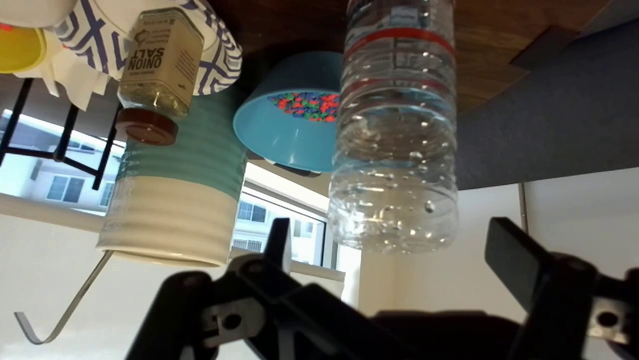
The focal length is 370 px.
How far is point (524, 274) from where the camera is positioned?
13.0 centimetres

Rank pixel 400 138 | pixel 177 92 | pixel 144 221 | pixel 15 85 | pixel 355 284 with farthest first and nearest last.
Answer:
pixel 355 284, pixel 15 85, pixel 144 221, pixel 177 92, pixel 400 138

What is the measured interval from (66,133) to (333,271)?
101.2cm

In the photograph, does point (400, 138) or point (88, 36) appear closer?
point (400, 138)

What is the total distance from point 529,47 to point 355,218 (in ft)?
0.757

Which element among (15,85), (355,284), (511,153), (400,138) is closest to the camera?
(400,138)

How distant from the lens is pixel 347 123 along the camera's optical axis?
0.590 ft

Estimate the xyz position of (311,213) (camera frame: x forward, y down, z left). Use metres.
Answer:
(1.371, 0.113, 0.037)

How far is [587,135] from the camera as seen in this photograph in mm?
940

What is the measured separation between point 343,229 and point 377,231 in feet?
0.055

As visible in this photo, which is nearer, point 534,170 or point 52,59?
point 52,59

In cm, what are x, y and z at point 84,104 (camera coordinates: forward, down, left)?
(35.5, -7.6, 23.0)

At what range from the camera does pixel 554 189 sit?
1.125 m

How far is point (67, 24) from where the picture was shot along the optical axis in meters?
0.276

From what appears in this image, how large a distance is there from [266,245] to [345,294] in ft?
3.995

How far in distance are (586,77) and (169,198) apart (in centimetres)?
102.1

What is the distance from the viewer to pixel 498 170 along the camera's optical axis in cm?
110.1

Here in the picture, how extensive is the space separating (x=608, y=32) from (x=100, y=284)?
4.357 ft

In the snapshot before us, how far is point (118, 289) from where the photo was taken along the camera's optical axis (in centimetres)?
77.6

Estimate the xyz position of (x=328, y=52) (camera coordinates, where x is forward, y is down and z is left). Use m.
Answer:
(0.311, -0.111, -0.006)

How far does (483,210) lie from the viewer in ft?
4.082

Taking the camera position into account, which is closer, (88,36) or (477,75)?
(88,36)

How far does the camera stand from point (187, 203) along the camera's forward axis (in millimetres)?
329
